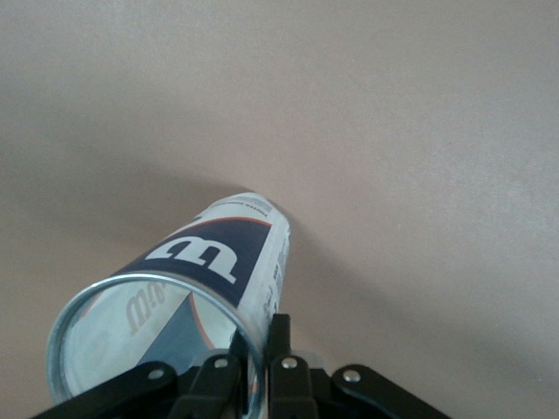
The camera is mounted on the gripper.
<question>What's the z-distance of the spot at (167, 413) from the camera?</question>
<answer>10.8 centimetres</answer>
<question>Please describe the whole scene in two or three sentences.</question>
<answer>A cylindrical can with a metal rim is positioned at the black jaws of a gripper, which are fitted with visible screws. The can has a white and dark blue label bearing a large white letter resembling an "m", with thin reddish lines. The background is a plain beige surface with soft shadows.</answer>
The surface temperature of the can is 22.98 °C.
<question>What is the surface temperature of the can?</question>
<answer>The surface temperature of the can is 22.98 °C.</answer>
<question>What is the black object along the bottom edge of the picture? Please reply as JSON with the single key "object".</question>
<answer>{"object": "gripper"}</answer>
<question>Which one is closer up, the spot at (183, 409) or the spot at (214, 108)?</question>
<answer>The spot at (183, 409)</answer>
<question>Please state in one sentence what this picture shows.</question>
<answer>The picture shows a cylindrical can with a white and dark blue label beside the black jaws of a gripper, against a plain beige surface.</answer>
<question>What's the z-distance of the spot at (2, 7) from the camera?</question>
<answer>31.0 centimetres</answer>
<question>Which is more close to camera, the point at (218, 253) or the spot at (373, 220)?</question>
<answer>The point at (218, 253)</answer>
